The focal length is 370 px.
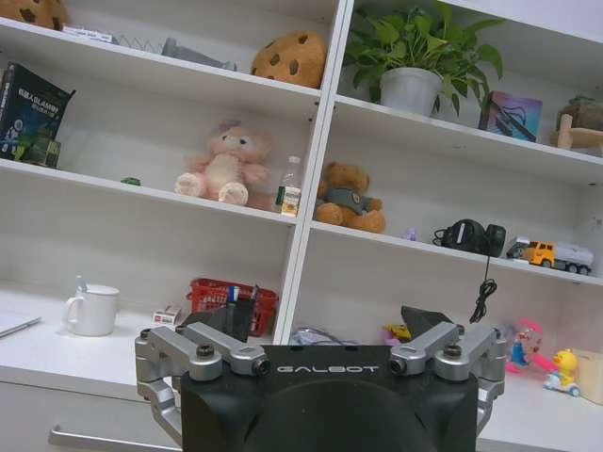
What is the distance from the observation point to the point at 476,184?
127.6 centimetres

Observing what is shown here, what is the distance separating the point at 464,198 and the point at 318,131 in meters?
0.61

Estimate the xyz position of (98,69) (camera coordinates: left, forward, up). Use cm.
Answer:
(58.3, 106.9, 46.9)

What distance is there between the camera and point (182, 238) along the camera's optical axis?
1170mm

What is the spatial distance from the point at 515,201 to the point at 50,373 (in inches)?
55.18

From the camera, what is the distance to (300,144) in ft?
3.99

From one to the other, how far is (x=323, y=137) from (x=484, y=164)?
0.65 metres

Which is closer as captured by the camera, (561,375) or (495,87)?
(561,375)

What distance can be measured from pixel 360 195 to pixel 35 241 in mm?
1014

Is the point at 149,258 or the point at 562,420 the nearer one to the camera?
the point at 562,420

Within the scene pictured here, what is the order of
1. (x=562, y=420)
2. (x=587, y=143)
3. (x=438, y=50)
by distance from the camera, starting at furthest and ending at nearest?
(x=587, y=143) > (x=438, y=50) > (x=562, y=420)

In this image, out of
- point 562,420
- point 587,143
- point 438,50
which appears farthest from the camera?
point 587,143

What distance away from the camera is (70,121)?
114.4cm

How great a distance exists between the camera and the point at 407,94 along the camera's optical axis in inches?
40.31

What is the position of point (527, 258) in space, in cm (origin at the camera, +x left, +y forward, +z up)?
(-74.1, 118.1, -9.5)

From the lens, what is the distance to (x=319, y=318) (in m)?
1.21

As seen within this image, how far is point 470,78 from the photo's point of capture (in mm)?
1044

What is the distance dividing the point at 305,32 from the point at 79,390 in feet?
3.44

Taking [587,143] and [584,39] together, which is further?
[587,143]

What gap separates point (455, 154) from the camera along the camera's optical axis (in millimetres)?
1232

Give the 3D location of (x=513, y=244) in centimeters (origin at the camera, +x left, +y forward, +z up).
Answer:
(-66.3, 112.2, -4.7)

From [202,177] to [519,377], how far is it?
114.9 cm

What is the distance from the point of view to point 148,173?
116.3 centimetres
